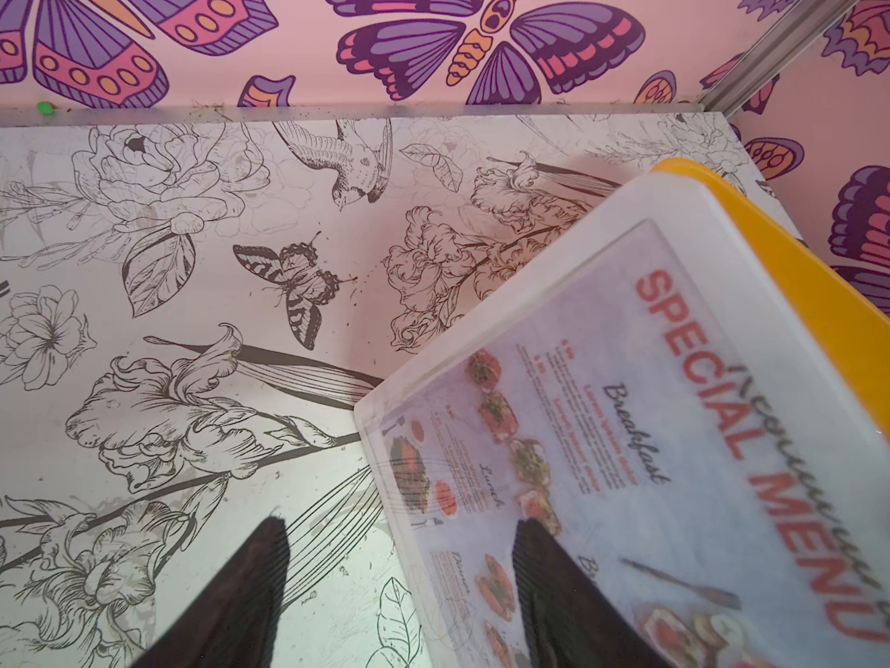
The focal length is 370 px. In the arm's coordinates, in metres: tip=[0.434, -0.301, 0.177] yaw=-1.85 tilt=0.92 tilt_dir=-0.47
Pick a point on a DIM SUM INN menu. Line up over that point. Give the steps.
DIM SUM INN menu: pixel (602, 421)
Where the gripper would land: (345, 522)
Offset right in the picture ~ 0.060 m
Offset up in the picture ~ 0.029 m
Picture right, in the arm's axes = (cos(yaw), sin(yaw)) = (cos(-1.85), sin(-1.85)) = (-0.276, -0.961)
Picture up, in the arm's axes = (-sin(yaw), cos(yaw)) = (0.961, -0.276)
Move = offset right * picture right + offset up * picture up = 0.060 * (-0.276, -0.961) + 0.029 * (0.961, -0.276) = (0.011, -0.066) m
New position = tip + move = (0.434, -0.301) + (0.011, -0.066) = (0.445, -0.367) m
Length of the move = sqrt(0.011**2 + (-0.066)**2) = 0.067 m
Already lined up (within 0.02 m)? 0.067 >= 0.02, so no
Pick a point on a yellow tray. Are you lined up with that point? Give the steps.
Yellow tray: pixel (817, 295)
Where the gripper would land: (345, 522)
Offset right in the picture ~ 0.400 m
Offset up in the picture ~ 0.165 m
Picture right, in the arm's axes = (cos(yaw), sin(yaw)) = (cos(-1.85), sin(-1.85)) = (-0.276, -0.961)
Picture up, in the arm's axes = (-sin(yaw), cos(yaw)) = (0.961, -0.276)
Move = offset right * picture right + offset up * picture up = 0.400 * (-0.276, -0.961) + 0.165 * (0.961, -0.276) = (0.048, -0.430) m
New position = tip + move = (0.434, -0.301) + (0.048, -0.430) = (0.482, -0.731) m
Length of the move = sqrt(0.048**2 + (-0.430)**2) = 0.433 m
Lined up (within 0.02 m)? 0.433 >= 0.02, so no
